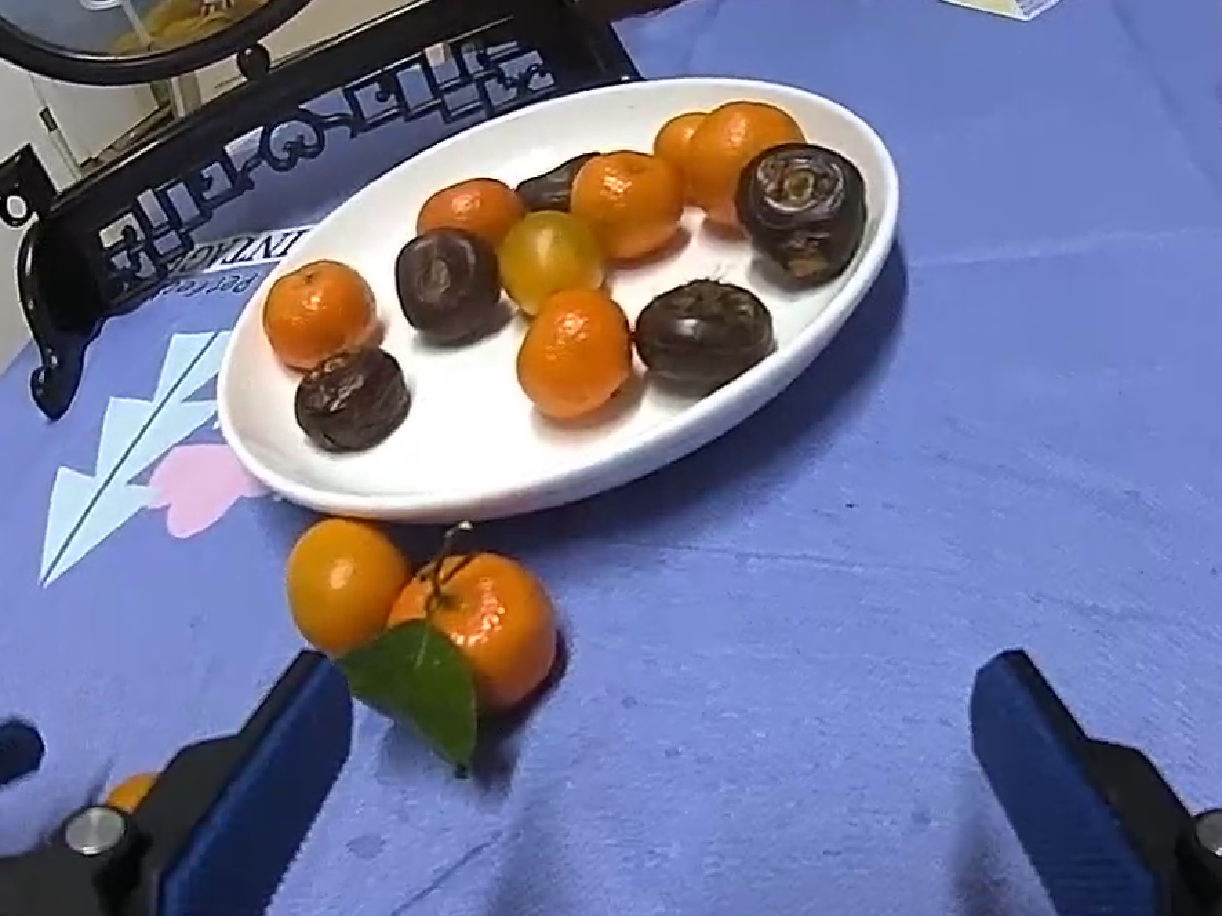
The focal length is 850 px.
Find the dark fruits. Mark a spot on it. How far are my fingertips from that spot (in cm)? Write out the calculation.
Where the fingertips would meet: at (665, 656), depth ≈ 12.9 cm
Dark fruits: at (704, 335), depth ≈ 23.3 cm
Forward = object depth − fingertip depth = 23.3 − 12.9 = 10.4 cm
Right of the fingertips ≈ 1.2 cm
Down from the fingertips ≈ -6.1 cm
Distance = √(forward² + right² + down²) = √(10.4² + 1.2² + (-6.1)²) = 12.1 cm
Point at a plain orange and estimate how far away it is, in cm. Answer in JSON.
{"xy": [345, 580], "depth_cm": 20.1}
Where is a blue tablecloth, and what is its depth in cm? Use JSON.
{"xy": [1073, 542], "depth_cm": 18.6}
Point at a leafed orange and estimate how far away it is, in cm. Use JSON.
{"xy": [483, 628], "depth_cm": 18.2}
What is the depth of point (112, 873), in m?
0.062
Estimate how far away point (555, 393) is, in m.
0.239
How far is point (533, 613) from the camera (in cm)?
18.9
